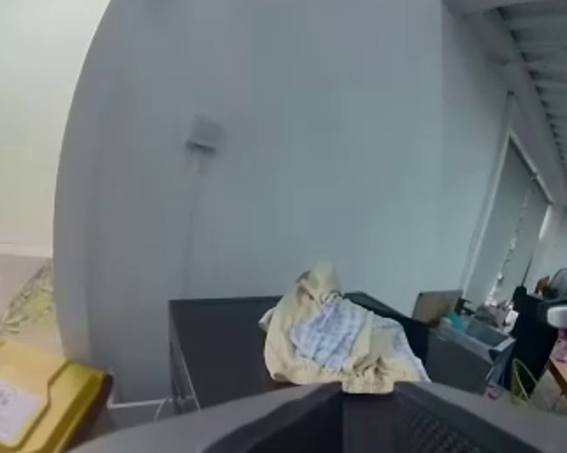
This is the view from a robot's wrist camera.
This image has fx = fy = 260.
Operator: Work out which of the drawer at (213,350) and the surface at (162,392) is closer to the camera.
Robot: That's the drawer at (213,350).
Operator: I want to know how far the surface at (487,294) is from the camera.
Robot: That's 273.4 cm.
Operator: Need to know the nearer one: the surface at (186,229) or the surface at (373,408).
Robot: I'd say the surface at (373,408).
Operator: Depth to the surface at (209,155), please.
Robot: That's 81.4 cm.
